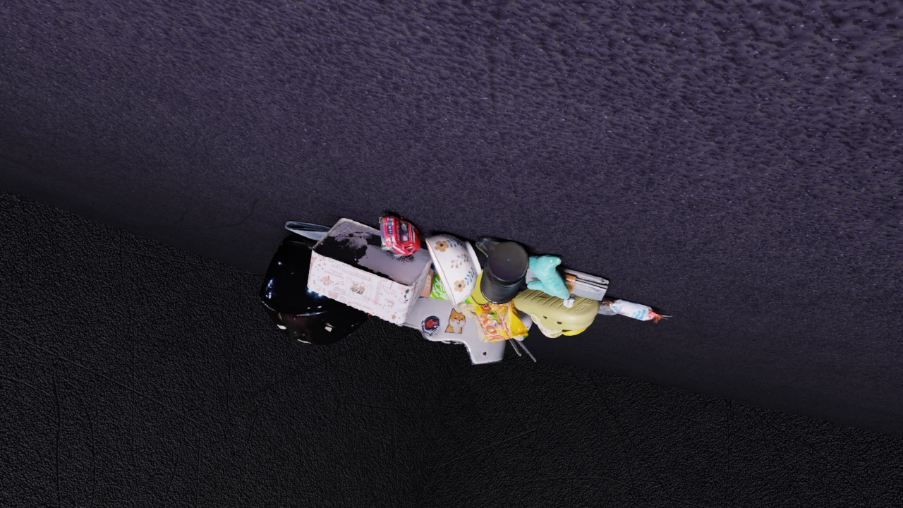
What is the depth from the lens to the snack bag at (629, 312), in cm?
115.2
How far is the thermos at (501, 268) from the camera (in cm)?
104.3
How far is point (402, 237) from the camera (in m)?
0.970
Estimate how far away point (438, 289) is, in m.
1.260
